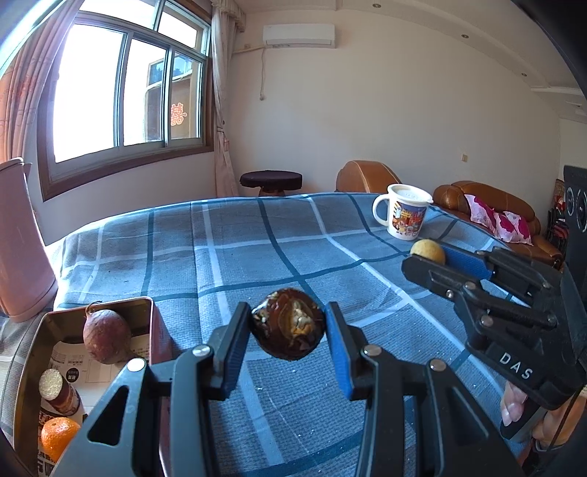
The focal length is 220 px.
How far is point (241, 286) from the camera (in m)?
0.27
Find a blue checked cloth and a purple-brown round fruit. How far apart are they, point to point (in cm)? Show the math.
Blue checked cloth: at (202, 257), depth ≈ 31.8 cm
Purple-brown round fruit: at (288, 325), depth ≈ 10.4 cm
Offset in the image plane ≈ 12.9 cm
Depth offset = 31.8 − 10.4 = 21.4 cm
Straight-line distance = √(offset in the image plane² + depth offset²) = √(12.9² + 21.4²) = 25.0 cm
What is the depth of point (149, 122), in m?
1.25
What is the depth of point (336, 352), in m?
0.09
